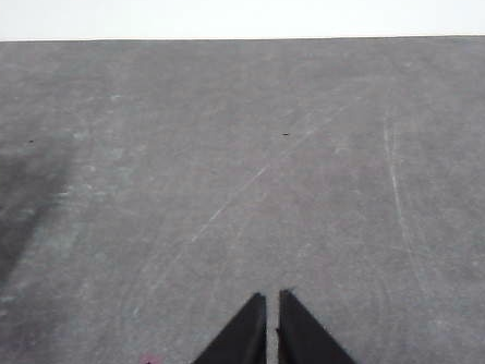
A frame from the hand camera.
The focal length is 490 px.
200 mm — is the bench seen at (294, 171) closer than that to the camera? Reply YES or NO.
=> NO
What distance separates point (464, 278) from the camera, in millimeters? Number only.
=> 293
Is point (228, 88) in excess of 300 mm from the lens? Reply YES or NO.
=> YES
